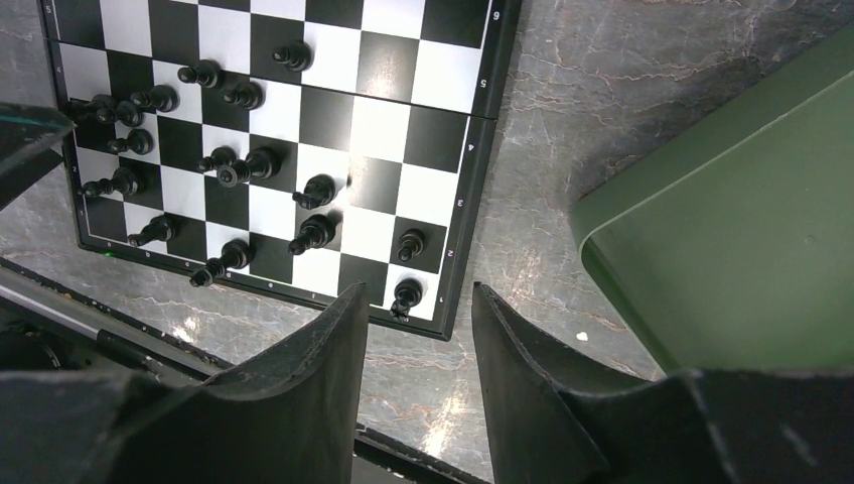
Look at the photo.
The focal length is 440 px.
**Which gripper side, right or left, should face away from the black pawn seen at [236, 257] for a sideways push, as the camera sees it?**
Right

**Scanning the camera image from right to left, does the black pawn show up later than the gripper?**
Yes

